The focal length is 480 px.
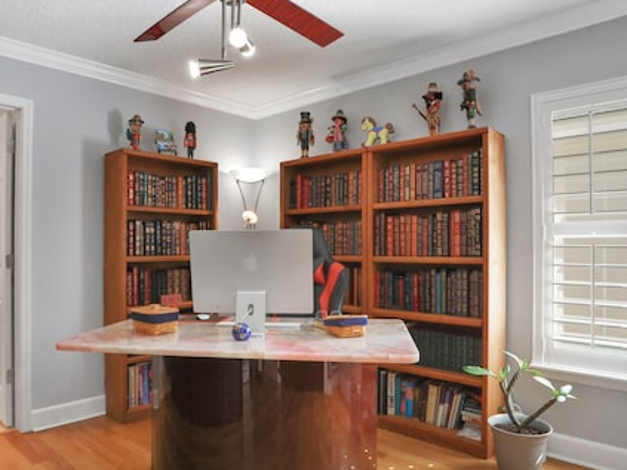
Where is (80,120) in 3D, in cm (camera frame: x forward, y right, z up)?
(348, -174, 85)

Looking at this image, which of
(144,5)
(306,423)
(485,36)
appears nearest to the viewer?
(306,423)

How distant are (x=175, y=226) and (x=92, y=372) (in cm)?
128

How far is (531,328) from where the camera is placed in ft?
9.88

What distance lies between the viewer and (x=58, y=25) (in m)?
2.89

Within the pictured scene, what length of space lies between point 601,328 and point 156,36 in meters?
2.86

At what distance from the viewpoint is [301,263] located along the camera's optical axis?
2.15 meters

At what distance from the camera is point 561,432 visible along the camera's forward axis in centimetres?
289

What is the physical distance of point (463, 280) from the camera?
122 inches

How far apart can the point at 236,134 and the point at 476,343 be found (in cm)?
289

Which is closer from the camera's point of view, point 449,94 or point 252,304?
point 252,304

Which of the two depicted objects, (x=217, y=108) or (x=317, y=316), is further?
(x=217, y=108)

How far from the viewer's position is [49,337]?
3258 millimetres

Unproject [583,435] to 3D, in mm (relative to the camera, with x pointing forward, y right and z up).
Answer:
(2824, 1553, -1160)

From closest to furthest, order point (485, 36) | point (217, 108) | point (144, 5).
point (144, 5) → point (485, 36) → point (217, 108)

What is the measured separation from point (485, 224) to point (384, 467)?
1.54 m

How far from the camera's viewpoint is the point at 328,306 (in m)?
2.83

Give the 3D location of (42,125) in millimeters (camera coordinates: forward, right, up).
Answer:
(3272, -1908, 769)

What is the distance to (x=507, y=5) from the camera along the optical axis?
2.80 meters

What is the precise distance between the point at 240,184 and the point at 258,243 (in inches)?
100

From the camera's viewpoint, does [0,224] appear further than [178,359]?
Yes

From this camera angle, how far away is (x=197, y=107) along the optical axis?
4.28 m

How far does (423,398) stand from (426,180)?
1470 mm
